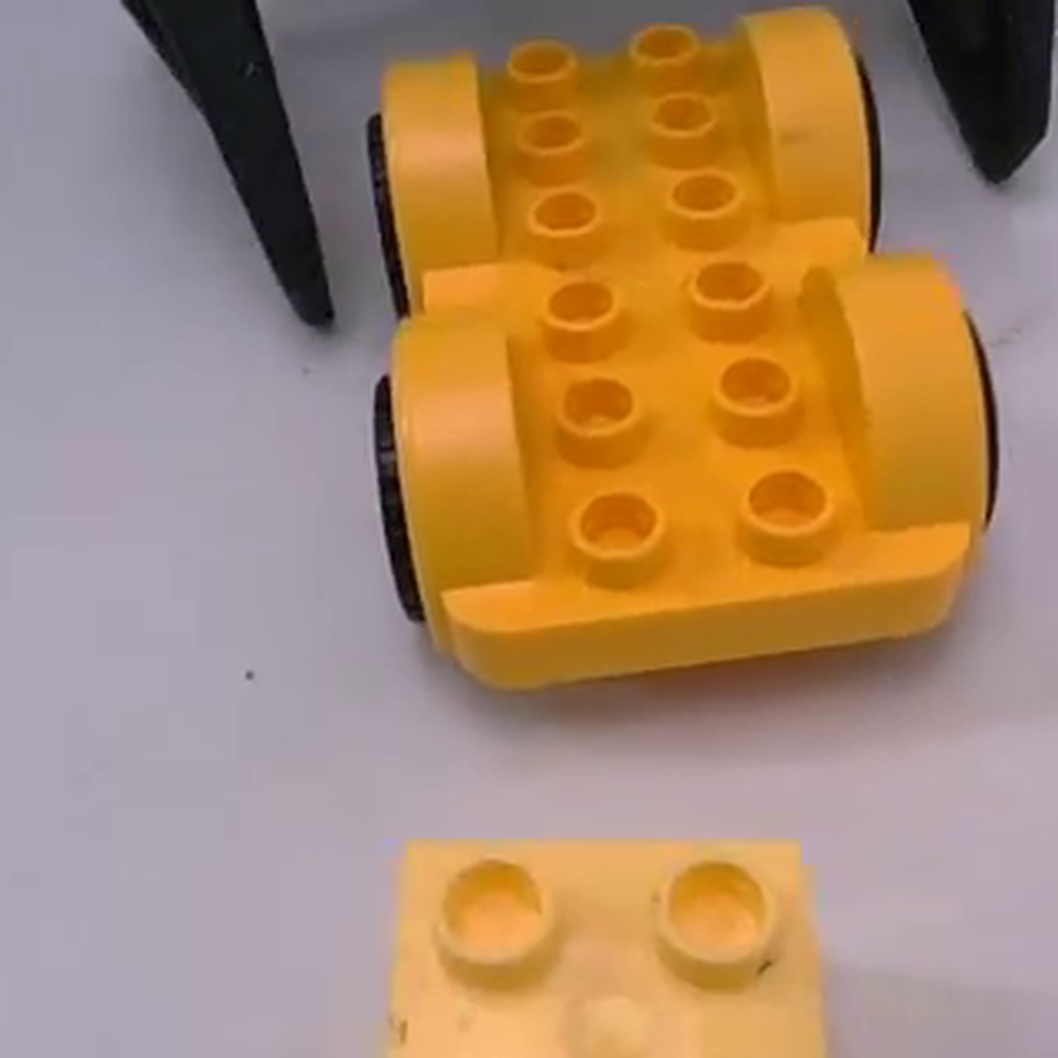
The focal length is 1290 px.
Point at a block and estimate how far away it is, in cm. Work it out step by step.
Position in the image: (681, 428)
Edges: (385, 383), (962, 306)
Span in pixels = √((962 - 385)² + (383 - 306)²) = 582 px
Real span ≈ 5.6 cm
Distance = focal length × real span / span in pixels = 1290 × 5.6 / 582 = 12.4 cm
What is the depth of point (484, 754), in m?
0.14
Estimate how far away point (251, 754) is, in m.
0.14
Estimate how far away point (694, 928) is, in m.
0.10
